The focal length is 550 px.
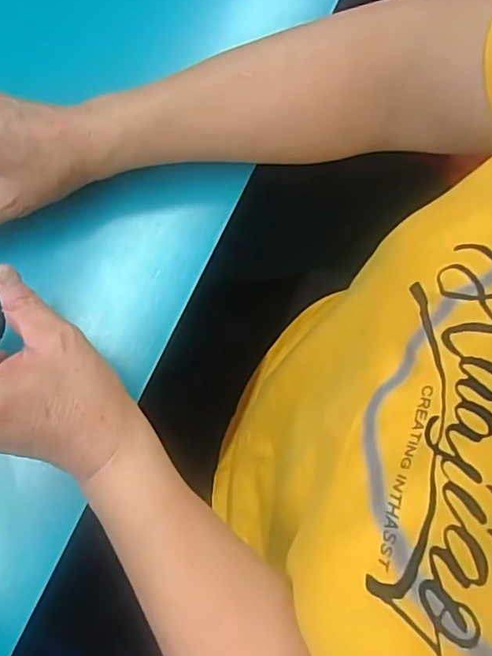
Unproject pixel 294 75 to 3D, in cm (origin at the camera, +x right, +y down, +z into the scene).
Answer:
(2.6, -14.5, 31.7)

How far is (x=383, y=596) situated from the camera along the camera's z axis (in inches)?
7.80

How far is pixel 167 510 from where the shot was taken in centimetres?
27.3

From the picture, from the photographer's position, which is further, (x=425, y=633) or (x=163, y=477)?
(x=163, y=477)

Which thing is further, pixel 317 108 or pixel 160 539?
pixel 317 108

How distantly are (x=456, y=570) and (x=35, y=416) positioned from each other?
0.19m

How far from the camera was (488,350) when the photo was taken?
20.9 cm

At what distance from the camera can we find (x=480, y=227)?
23.7 cm

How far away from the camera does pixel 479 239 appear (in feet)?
0.77

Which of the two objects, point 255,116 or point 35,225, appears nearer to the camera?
point 255,116

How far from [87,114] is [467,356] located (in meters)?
0.25

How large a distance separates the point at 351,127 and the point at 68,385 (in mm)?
222

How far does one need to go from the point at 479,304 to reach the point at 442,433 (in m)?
0.05

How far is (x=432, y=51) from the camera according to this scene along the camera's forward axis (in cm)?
31.0

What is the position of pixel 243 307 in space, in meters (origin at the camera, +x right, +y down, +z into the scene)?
(-0.005, -0.022, 0.571)

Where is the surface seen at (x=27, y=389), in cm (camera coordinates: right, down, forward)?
(-10.7, 3.0, 25.6)

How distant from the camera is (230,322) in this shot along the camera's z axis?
57.2 centimetres

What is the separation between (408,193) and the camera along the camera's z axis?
1.660 feet

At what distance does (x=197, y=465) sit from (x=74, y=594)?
0.16 m

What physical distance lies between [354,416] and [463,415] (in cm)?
5.7

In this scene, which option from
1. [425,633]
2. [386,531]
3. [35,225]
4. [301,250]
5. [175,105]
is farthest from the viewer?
[301,250]

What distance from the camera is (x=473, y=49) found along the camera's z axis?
12.07 inches

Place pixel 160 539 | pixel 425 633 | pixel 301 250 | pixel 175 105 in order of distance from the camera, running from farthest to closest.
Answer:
pixel 301 250 → pixel 175 105 → pixel 160 539 → pixel 425 633
